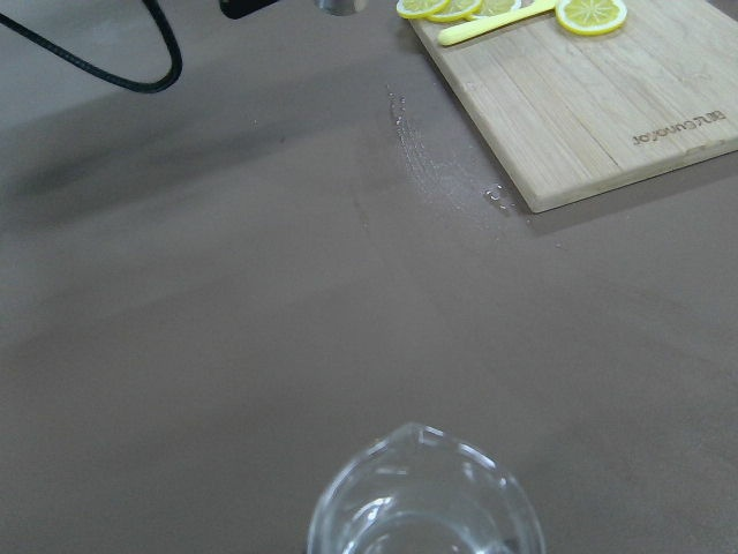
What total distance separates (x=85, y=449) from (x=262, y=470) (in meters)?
0.116

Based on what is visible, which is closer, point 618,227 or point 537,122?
point 618,227

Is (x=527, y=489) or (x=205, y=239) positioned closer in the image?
(x=527, y=489)

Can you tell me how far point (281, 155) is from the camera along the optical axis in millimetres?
466

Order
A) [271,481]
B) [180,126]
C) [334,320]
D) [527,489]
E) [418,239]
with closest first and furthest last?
[527,489], [271,481], [334,320], [418,239], [180,126]

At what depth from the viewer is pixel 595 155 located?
0.381m

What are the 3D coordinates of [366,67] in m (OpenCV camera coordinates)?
(-0.004, -0.205, 0.527)

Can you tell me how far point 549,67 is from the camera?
45.0 centimetres

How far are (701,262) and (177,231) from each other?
0.377 m

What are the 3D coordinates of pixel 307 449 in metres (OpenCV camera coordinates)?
(-0.036, 0.099, 0.302)

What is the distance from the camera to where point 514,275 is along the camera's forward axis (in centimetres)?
35.1

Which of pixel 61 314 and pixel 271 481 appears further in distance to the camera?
pixel 61 314

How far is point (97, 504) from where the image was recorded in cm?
30.3

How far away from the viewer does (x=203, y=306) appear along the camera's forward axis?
1.239ft

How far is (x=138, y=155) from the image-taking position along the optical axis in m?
0.501

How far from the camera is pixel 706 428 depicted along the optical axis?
274 millimetres

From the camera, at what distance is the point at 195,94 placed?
1.800 ft

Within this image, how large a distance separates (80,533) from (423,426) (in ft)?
0.655

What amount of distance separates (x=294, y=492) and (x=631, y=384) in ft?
0.636

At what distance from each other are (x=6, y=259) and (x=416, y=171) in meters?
0.348

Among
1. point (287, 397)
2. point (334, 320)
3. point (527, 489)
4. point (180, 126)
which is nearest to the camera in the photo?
point (527, 489)

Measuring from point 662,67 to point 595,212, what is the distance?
156mm

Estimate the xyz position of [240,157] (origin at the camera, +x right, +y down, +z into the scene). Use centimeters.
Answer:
(-11.5, -10.4, 47.3)
